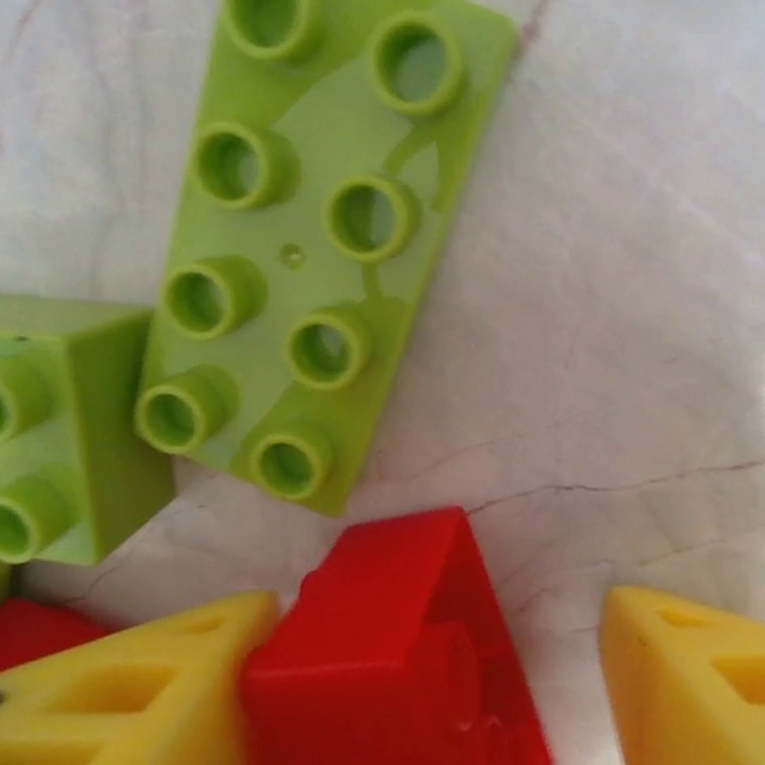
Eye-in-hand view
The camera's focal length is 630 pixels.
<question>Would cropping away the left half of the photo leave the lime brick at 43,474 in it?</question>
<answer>no</answer>
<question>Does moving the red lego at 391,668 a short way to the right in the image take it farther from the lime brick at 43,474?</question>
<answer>yes</answer>
